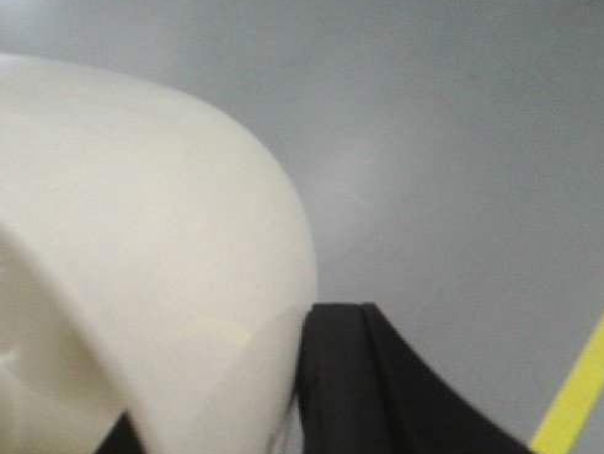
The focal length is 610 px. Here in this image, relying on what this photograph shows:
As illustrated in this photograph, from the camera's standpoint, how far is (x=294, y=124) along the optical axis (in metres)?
1.627

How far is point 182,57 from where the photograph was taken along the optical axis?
6.073 ft

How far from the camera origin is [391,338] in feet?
0.359

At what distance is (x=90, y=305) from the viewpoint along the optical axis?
0.085m

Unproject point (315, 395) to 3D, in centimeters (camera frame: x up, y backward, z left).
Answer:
(-2.7, -10.1, -0.2)

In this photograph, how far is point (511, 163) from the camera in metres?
1.503

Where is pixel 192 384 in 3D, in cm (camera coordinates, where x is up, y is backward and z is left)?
(-2.3, -9.1, 1.6)

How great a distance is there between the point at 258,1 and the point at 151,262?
2092 mm

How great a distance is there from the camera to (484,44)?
1812mm

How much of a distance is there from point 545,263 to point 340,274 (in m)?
0.427

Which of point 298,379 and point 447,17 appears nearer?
point 298,379

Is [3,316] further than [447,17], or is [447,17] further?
[447,17]

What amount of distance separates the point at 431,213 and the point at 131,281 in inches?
53.67

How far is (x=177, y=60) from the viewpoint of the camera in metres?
1.843

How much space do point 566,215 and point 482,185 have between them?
188 mm

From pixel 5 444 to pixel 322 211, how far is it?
1.272 m

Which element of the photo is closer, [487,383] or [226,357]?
[226,357]

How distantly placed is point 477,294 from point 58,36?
1.555 meters

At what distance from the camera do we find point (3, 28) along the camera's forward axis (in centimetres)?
201.2

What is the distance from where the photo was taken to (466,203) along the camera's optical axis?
1429mm

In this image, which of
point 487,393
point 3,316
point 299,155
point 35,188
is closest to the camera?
point 35,188

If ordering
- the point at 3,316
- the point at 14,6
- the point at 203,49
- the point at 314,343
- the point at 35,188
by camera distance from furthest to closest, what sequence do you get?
the point at 14,6 → the point at 203,49 → the point at 3,316 → the point at 314,343 → the point at 35,188

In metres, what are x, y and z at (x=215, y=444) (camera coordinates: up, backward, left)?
(-0.032, -0.094, 0.013)
